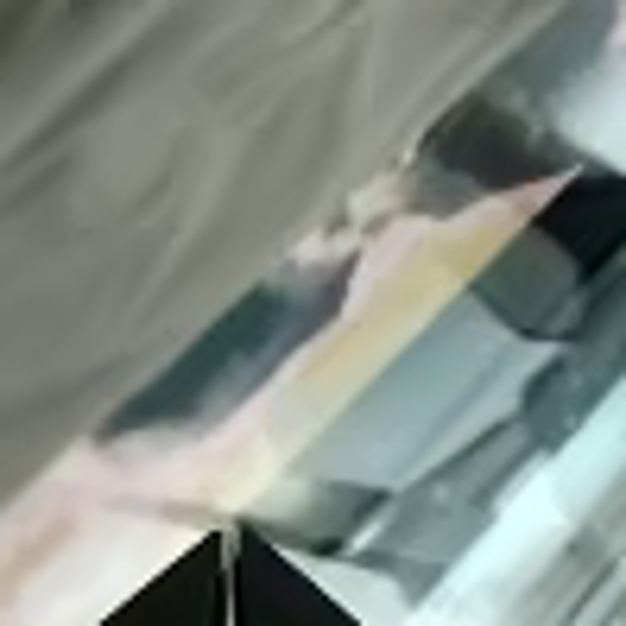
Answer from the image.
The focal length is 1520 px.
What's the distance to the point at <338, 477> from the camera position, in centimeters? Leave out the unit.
40.1
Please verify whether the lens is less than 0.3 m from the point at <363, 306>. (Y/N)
N
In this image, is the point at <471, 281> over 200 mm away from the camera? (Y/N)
Y
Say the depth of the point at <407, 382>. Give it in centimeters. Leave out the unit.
40.8
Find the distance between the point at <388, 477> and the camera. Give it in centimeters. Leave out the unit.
42.3
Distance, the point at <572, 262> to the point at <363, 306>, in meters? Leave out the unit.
0.104
